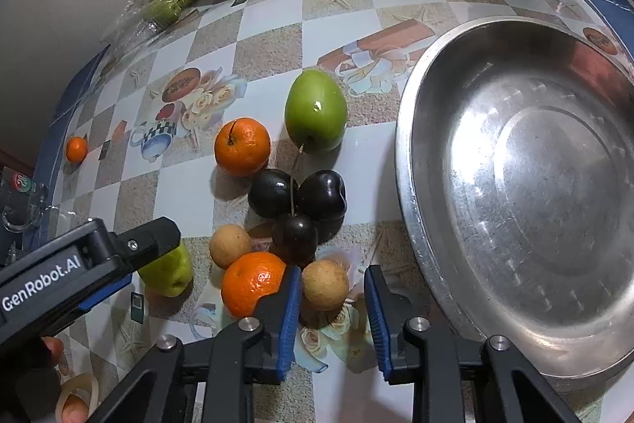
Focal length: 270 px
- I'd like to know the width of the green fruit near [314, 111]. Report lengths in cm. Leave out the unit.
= 3.5
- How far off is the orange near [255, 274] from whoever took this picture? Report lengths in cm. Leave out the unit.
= 12.4
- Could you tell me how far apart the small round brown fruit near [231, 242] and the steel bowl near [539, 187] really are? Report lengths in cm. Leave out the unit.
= 18.3
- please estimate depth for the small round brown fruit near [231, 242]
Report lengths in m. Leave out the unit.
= 0.142
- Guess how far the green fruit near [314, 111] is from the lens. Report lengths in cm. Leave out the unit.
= 13.7
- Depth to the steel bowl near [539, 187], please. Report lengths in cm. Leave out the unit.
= 12.8
